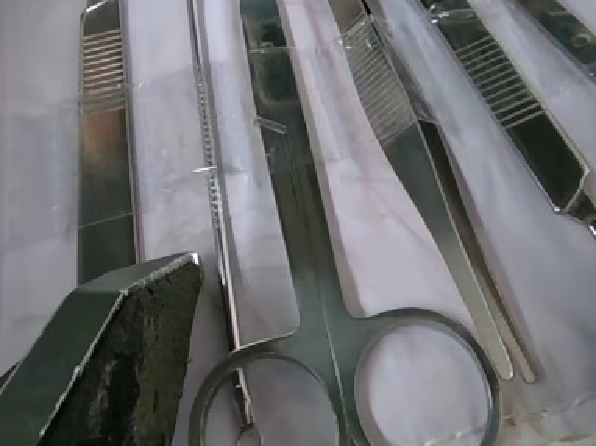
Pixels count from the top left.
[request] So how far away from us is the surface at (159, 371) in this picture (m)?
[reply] Roughly 0.084 metres.
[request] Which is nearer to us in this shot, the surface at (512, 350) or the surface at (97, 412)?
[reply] Pretty sure it's the surface at (97, 412).
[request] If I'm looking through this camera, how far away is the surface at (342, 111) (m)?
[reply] That's 0.117 metres.
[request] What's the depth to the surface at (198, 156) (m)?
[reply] 0.116 metres or so.
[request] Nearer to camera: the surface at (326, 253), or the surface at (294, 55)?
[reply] The nearer one is the surface at (326, 253).
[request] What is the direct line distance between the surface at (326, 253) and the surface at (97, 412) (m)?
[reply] roughly 0.048 metres
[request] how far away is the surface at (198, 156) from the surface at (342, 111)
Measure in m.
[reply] approx 0.028 metres
